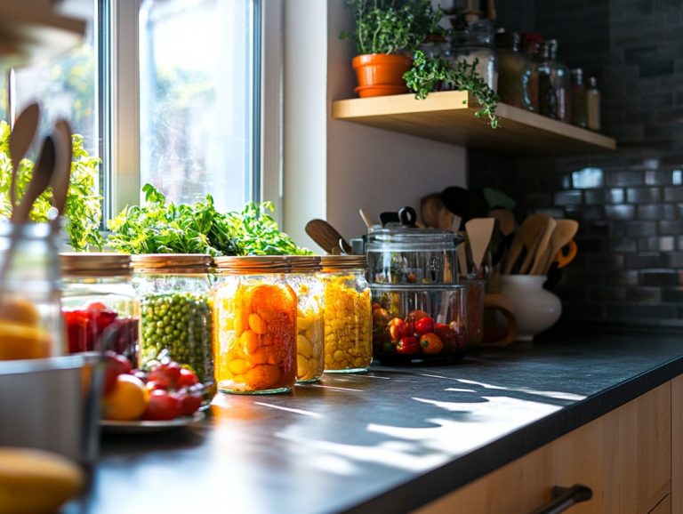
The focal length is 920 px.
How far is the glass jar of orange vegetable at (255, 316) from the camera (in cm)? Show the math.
Edges: (255, 255), (255, 394)
Actual size ≈ 21.6 cm
Apparent size = 394 - 255 = 139 px
Depth = focal length * actual size / apparent size = 920 * 21.6 / 139 = 143.0 cm
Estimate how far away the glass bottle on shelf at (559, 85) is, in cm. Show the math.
Edges: (556, 40), (561, 121)
Actual size ≈ 21.5 cm
Apparent size = sqrt((561 - 556)^2 + (121 - 40)^2) = 81 px
Depth = focal length * actual size / apparent size = 920 * 21.5 / 81 = 244.2 cm
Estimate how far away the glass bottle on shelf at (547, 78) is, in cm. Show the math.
Edges: (545, 40), (548, 116)
Actual size ≈ 20.0 cm
Apparent size = sqrt((548 - 545)^2 + (116 - 40)^2) = 76 px
Depth = focal length * actual size / apparent size = 920 * 20.0 / 76 = 242.1 cm
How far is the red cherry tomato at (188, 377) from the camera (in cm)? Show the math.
Edges: (176, 380), (198, 380)
Actual size ≈ 2.7 cm
Apparent size = 198 - 176 = 22 px
Depth = focal length * actual size / apparent size = 920 * 2.7 / 22 = 112.9 cm
